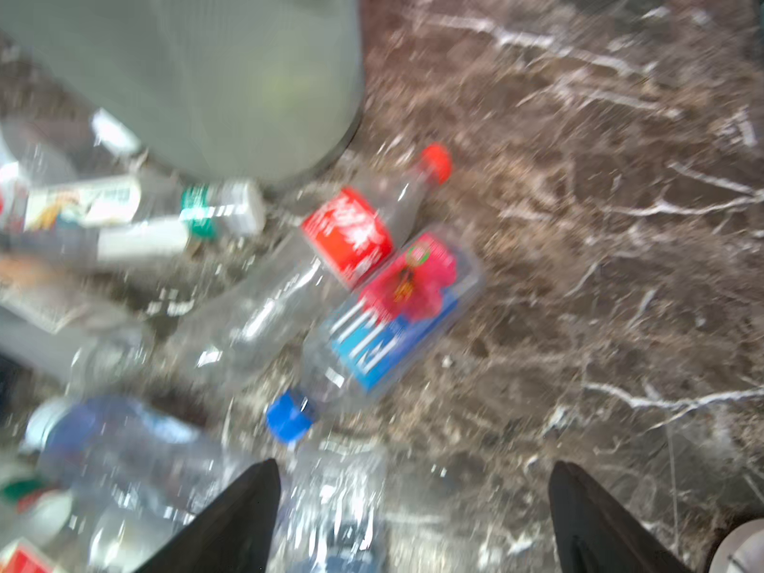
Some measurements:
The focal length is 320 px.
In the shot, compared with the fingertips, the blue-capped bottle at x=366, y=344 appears higher.
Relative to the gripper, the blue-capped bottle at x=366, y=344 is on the left.
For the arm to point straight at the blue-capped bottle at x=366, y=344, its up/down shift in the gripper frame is 3.2 cm down.
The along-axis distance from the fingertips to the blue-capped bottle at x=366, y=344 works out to 11.0 cm.
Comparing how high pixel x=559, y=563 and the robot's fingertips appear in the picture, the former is lower.
